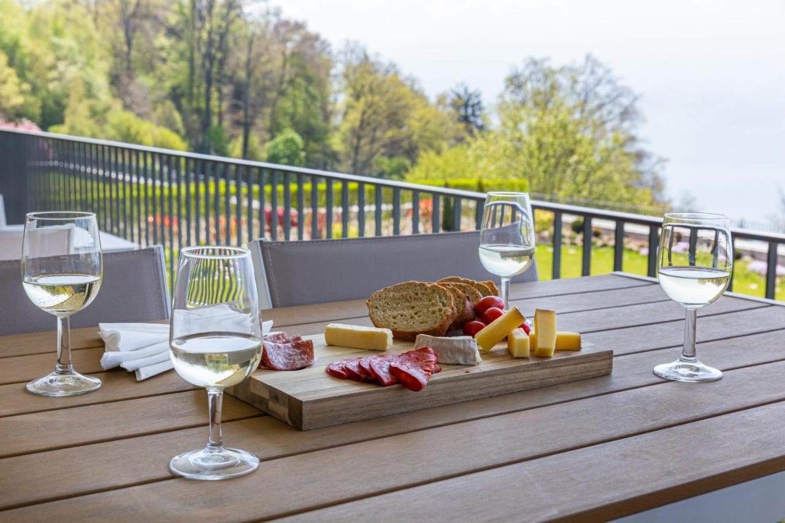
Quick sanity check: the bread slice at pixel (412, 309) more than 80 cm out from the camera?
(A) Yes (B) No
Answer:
(A)
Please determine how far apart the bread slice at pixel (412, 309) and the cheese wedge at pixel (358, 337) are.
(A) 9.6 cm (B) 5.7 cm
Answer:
(A)
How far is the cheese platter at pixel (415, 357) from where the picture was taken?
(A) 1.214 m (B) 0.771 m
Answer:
(A)
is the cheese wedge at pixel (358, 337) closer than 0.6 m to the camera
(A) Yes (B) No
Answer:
(B)
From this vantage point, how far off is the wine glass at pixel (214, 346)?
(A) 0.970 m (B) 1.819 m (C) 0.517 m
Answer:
(A)
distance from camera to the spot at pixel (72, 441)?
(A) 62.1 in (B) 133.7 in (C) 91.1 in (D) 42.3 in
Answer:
(D)
